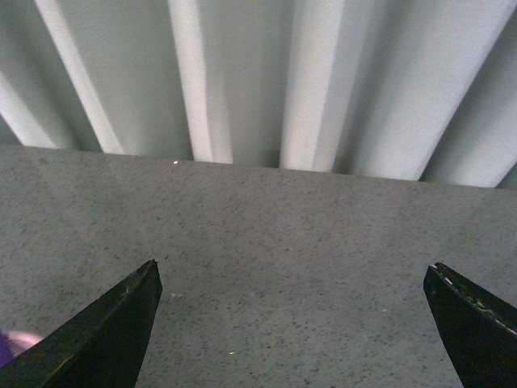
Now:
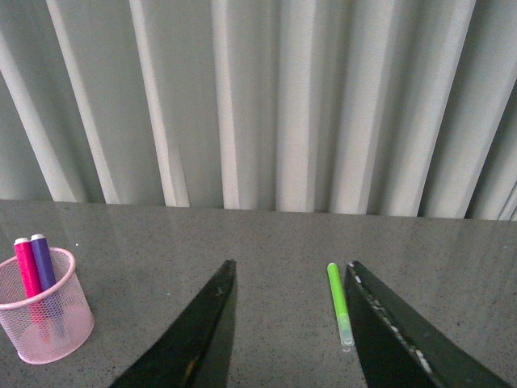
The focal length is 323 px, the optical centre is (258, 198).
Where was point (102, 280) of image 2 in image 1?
hidden
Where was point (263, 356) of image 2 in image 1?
out of view
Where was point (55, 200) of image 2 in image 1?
[24, 144]
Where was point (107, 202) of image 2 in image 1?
[105, 151]
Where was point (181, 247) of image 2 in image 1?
[236, 250]
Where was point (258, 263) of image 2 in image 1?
[366, 289]
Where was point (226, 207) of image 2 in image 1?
[289, 167]
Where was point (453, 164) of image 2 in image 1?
out of view
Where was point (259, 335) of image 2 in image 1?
out of view
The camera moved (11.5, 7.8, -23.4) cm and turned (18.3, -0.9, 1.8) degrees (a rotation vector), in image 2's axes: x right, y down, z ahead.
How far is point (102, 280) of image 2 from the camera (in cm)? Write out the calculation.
Match in image 1: hidden, so can't triangulate
Depth by eye ≈ 47.6 cm
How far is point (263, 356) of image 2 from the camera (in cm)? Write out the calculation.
Match in image 1: out of view, so can't triangulate
Depth by eye ≈ 36.5 cm
